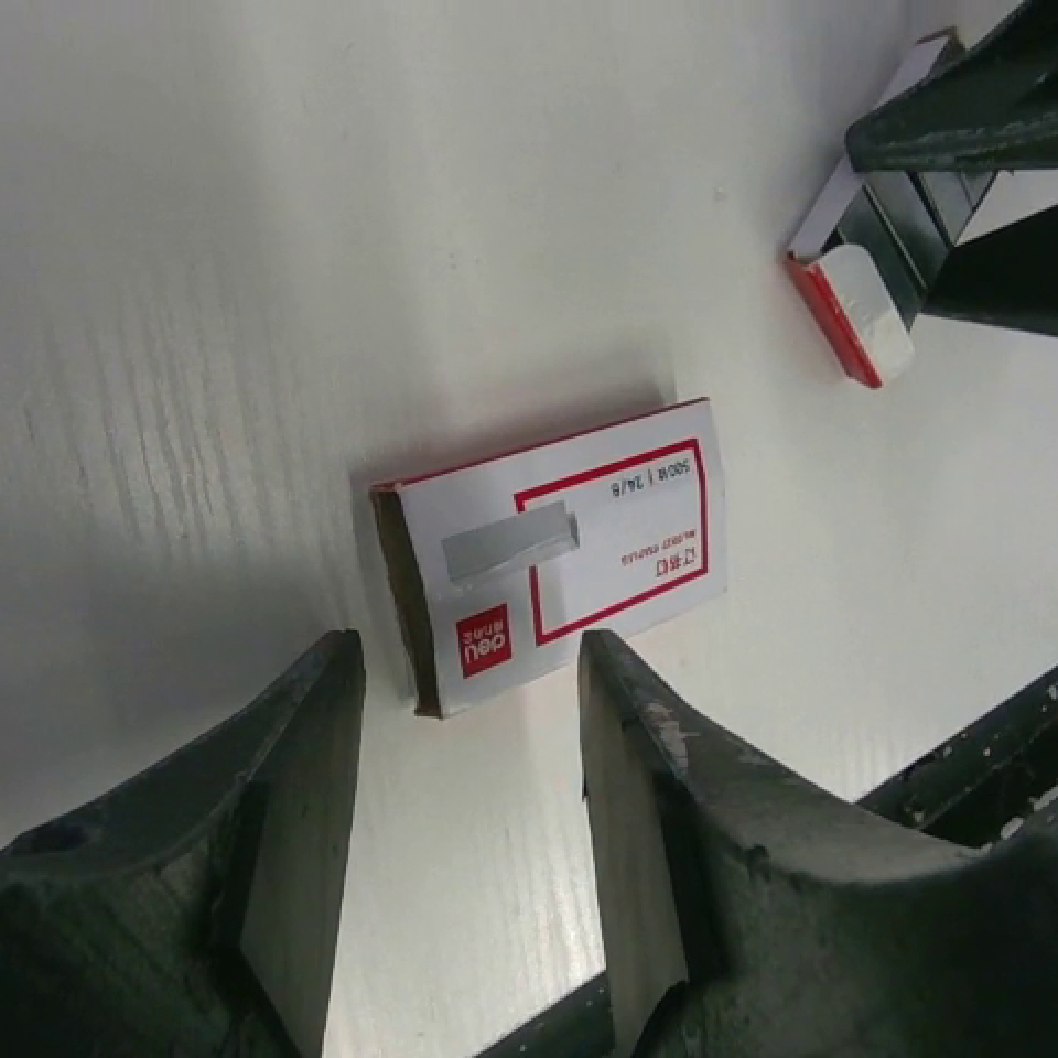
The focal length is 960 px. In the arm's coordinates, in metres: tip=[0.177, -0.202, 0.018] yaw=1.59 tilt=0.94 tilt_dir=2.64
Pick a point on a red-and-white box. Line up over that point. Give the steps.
Red-and-white box: at (552, 541)
Where the gripper would land: (463, 649)
Error right in the image ≈ 0.016 m
Error up in the image ≈ 0.017 m
Image right, in the arm's axes = (cos(yaw), sin(yaw)) = (cos(1.59), sin(1.59)) = (-0.019, 1.000)
Image up, in the arm's axes = (-sin(yaw), cos(yaw)) = (-1.000, -0.019)
Move = error right × image right + error up × image up = 0.016 × (-0.019, 1.000) + 0.017 × (-1.000, -0.019) = (-0.017, 0.016) m
Goal = tip + move = (0.177, -0.202) + (-0.017, 0.016) = (0.160, -0.186) m
Distance to move = √((-0.017)² + 0.016²) = 0.023 m
Already lined up (within 0.02 m)? 0.023 ≥ 0.02, so no
